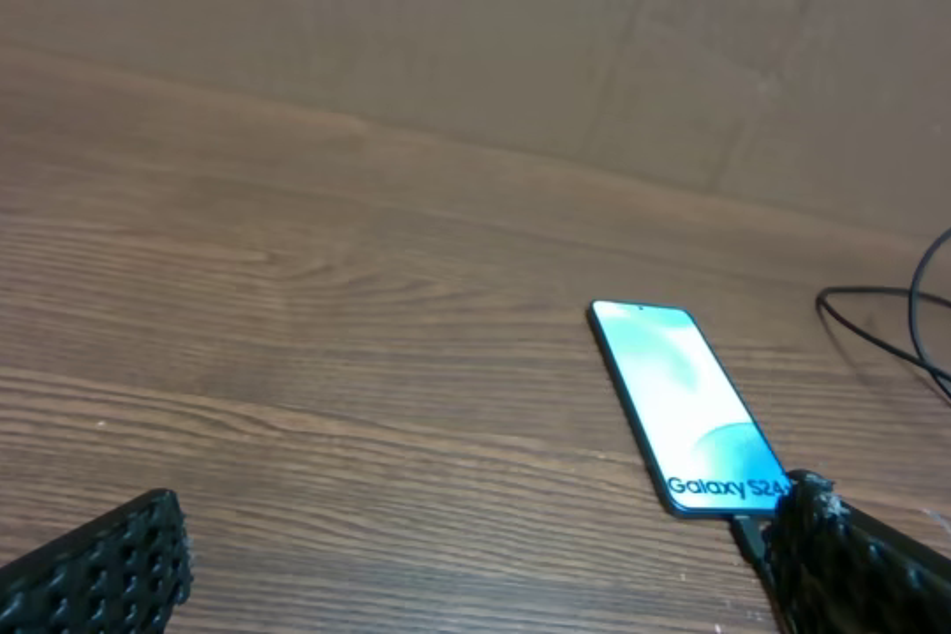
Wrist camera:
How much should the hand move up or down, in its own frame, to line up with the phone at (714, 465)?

down: 124 millimetres

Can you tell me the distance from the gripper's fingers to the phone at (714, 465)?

approx. 239 millimetres

